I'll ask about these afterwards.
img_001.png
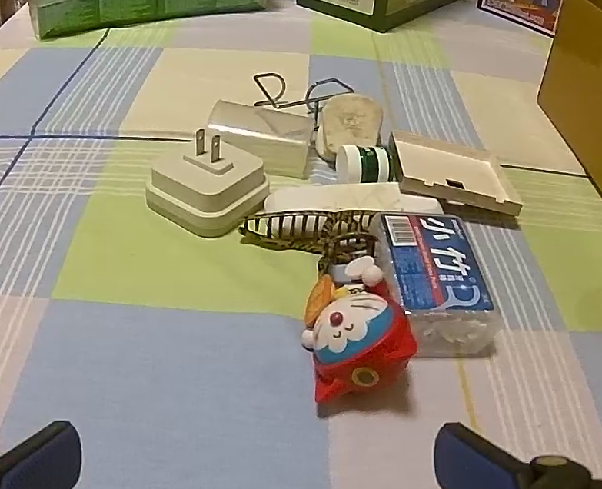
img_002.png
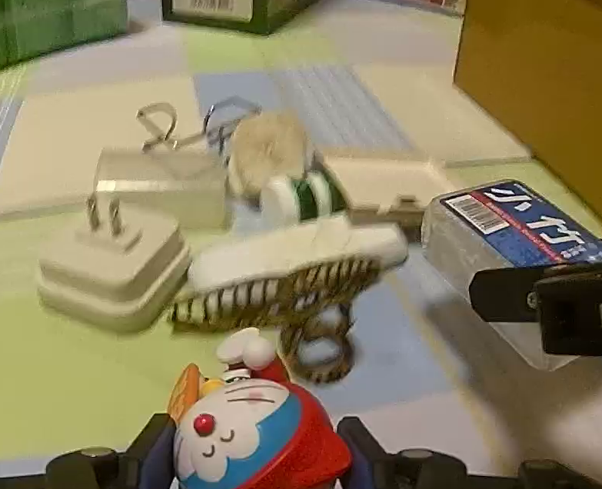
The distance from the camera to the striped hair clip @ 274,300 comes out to 26.1 centimeters.
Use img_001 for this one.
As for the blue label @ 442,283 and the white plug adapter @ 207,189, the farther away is the white plug adapter.
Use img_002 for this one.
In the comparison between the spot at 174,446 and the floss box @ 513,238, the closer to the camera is the spot at 174,446.
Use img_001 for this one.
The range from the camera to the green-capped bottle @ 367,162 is 37.9 centimeters.
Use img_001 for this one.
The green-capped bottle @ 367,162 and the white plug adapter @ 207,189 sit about 11.1 centimeters from each other.
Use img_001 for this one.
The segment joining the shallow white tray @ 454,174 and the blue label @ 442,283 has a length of 14.6 centimeters.
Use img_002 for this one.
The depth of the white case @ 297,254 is 28.4 centimeters.
